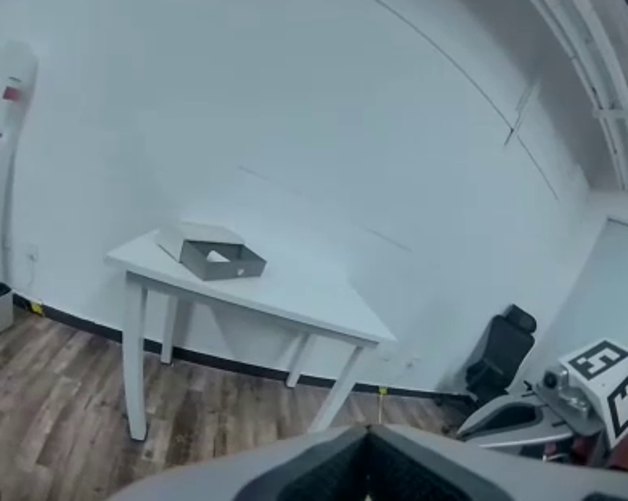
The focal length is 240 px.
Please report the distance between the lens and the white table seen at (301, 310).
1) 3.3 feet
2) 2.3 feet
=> 2
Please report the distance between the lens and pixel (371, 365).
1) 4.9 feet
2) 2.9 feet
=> 1
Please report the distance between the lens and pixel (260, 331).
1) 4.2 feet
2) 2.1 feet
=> 1
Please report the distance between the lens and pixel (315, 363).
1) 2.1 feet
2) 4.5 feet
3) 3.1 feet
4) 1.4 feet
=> 2
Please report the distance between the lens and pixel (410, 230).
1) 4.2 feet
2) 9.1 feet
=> 1
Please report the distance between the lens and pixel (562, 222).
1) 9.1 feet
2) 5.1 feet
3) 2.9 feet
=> 2
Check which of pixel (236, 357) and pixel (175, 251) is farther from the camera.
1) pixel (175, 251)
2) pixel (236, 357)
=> 2
